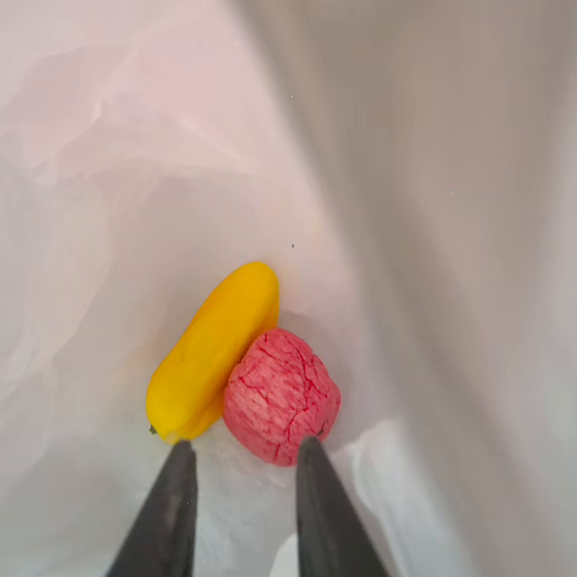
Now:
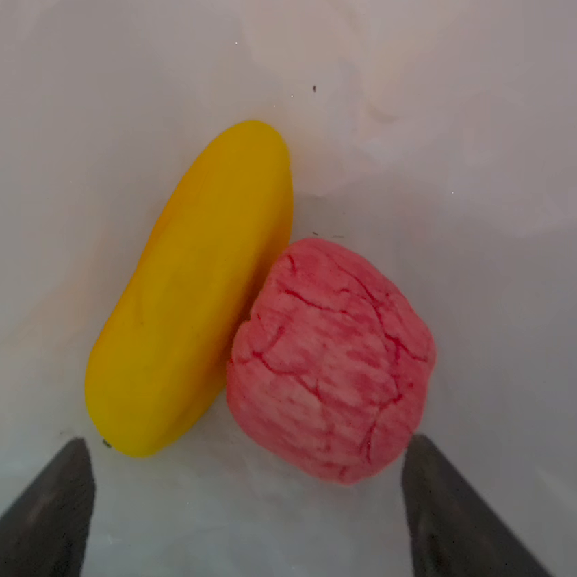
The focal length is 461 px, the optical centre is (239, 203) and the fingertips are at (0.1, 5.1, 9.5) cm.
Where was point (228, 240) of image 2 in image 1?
[237, 322]
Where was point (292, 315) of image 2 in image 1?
[260, 360]
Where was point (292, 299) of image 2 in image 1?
[262, 352]
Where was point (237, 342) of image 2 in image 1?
[232, 373]
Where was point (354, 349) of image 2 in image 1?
[288, 379]
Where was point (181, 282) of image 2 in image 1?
[207, 341]
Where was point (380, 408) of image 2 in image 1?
[296, 412]
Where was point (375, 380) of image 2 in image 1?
[295, 397]
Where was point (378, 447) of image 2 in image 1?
[293, 433]
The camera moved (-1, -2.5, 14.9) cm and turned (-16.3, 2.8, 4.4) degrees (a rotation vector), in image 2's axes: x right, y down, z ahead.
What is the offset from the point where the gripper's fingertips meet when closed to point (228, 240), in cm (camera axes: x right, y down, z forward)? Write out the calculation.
Match in image 1: (237, 322)
Lens distortion: small, but non-square pixels can throw off triangulation
Depth ≈ 16.2 cm
Right of the camera = (x - centre x) · depth / focal length = (228 - 239) · 16.2 / 461 = -0.4 cm
Down from the camera = (y - centre y) · depth / focal length = (240 - 203) · 16.2 / 461 = 1.3 cm
From the fingertips = (right, down, depth) - fingertips = (-0.4, 1.3, 16.2) - (0.1, 5.1, 9.5) = (-0.5, -3.8, 6.7) cm
Would the fingertips close on that exact spot? no
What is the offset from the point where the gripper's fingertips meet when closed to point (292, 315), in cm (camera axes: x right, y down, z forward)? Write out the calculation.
Match in image 1: (260, 360)
Lens distortion: small, but non-square pixels can throw off triangulation
Depth ≈ 14.0 cm
Right of the camera ≈ 1.6 cm
Down from the camera ≈ 3.2 cm
From the fingertips = (right, down, depth) - fingertips = (1.6, 3.2, 14.0) - (0.1, 5.1, 9.5) = (1.5, -1.9, 4.5) cm
Would the fingertips close on that exact spot? no
